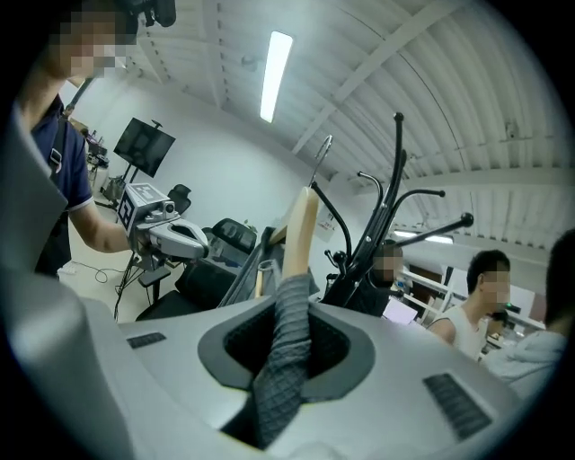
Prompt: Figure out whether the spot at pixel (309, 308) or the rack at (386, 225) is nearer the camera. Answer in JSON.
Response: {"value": "spot at pixel (309, 308)"}

